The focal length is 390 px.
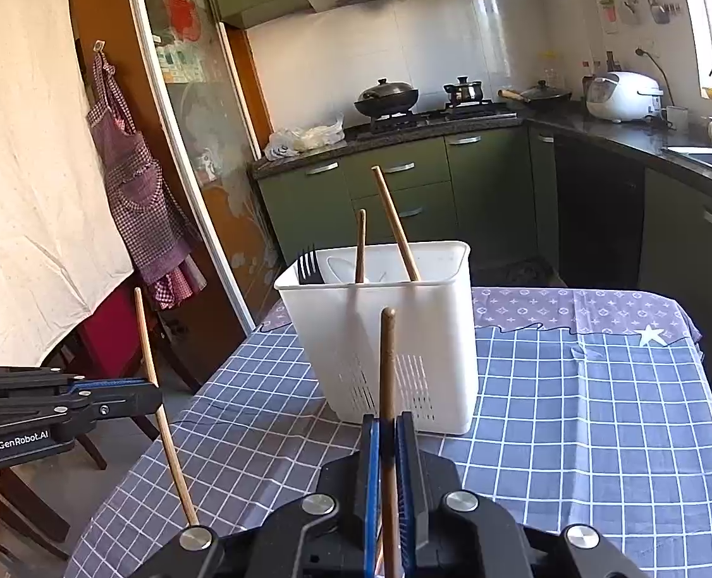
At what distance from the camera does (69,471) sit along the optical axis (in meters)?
1.40

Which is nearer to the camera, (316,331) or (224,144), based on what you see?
(316,331)

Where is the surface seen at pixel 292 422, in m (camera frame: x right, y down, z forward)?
(-0.067, 0.138, 0.384)

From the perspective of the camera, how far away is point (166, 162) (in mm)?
1156

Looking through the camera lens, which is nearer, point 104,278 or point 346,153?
point 104,278

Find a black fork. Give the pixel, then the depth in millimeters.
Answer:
(308, 266), 335 millimeters

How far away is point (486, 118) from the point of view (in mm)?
1566

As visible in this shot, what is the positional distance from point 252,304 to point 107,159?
813 millimetres

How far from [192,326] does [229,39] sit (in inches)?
57.59

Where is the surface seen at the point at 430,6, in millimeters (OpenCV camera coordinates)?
(383, -1629, 1753)

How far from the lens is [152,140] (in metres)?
1.12

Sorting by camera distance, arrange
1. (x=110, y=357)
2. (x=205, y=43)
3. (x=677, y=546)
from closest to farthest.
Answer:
(x=677, y=546), (x=110, y=357), (x=205, y=43)

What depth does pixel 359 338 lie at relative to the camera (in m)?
0.29

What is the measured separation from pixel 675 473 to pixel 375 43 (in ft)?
7.47

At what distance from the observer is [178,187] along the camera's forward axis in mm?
1195

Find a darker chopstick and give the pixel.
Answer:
[388,361]

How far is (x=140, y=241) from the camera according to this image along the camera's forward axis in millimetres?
1209

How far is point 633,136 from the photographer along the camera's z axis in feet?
3.00

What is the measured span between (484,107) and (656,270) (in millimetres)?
1293
